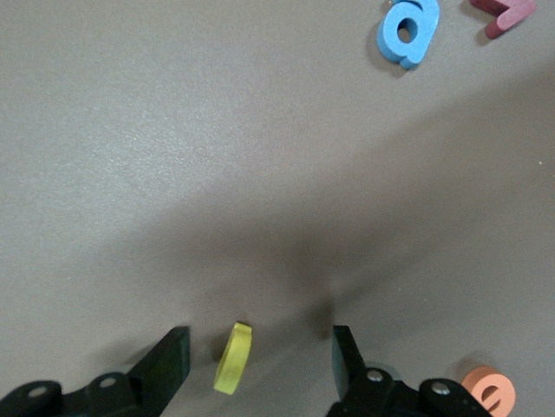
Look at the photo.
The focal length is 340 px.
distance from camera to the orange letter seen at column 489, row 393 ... 6.7 inches
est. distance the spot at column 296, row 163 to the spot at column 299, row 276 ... 2.0 inches
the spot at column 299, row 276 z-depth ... 6.1 inches
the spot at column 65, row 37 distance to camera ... 5.4 inches
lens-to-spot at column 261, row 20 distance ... 5.8 inches
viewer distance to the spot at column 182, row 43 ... 5.6 inches
